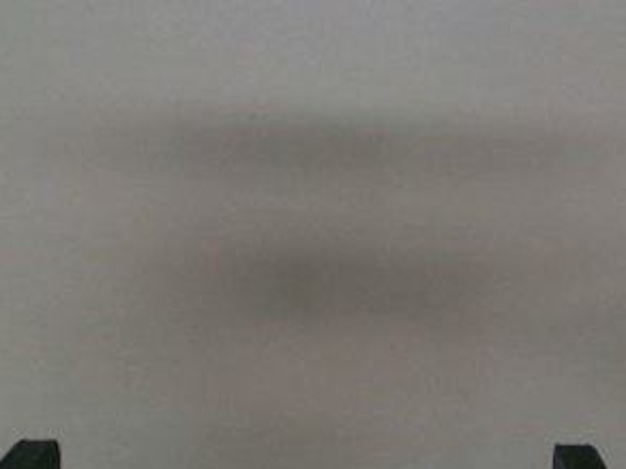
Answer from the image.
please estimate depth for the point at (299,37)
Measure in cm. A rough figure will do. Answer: 46
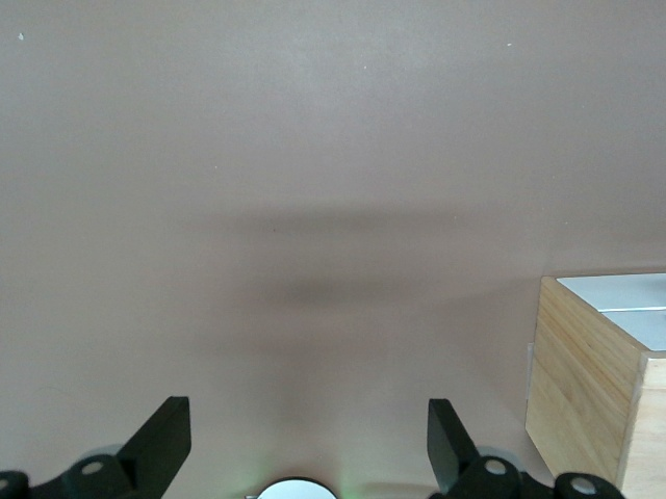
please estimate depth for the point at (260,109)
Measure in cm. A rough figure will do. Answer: 49
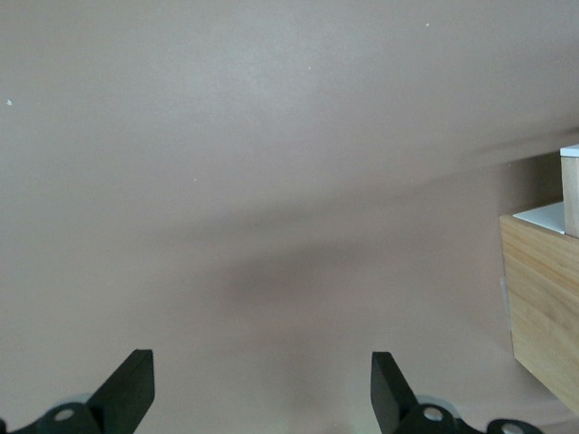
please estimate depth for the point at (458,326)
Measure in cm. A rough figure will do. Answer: 61
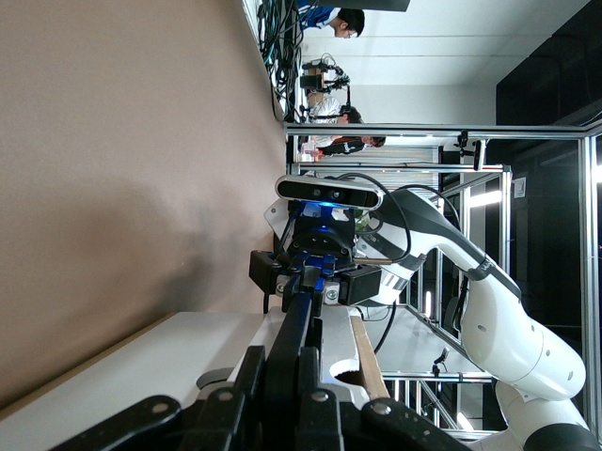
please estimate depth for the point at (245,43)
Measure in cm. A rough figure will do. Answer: 73
